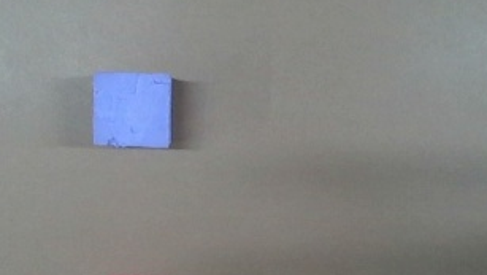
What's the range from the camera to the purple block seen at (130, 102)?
0.496 m
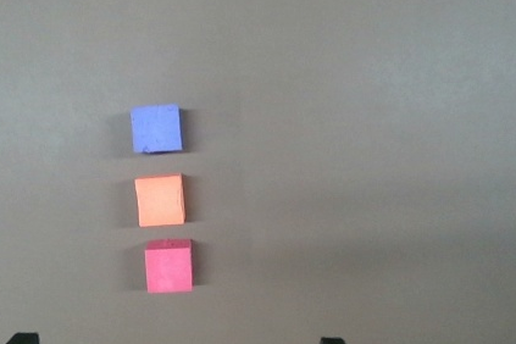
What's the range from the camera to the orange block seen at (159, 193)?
0.614 m
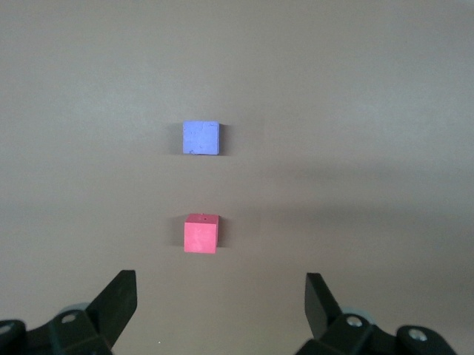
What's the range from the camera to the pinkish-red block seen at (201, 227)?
0.538 m
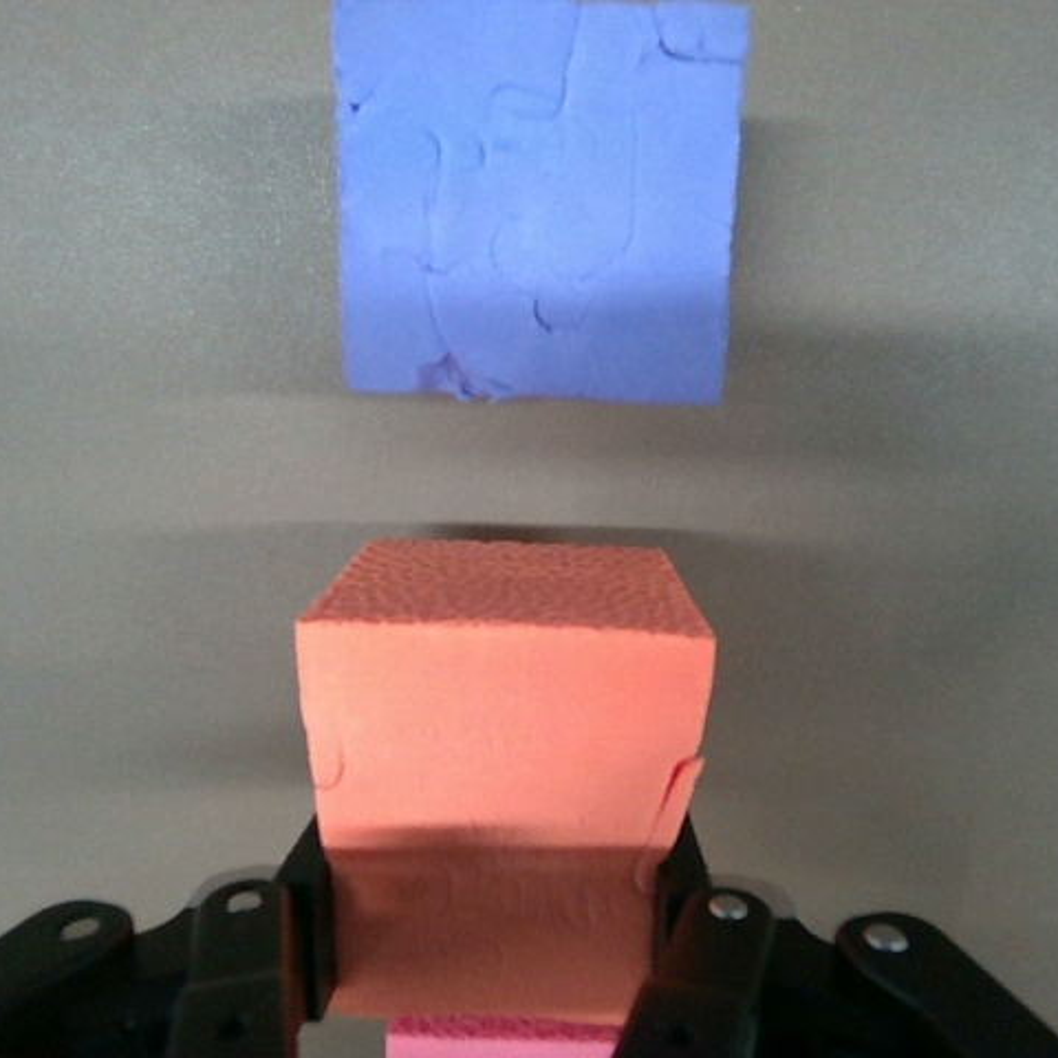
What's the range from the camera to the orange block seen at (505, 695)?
0.120 m
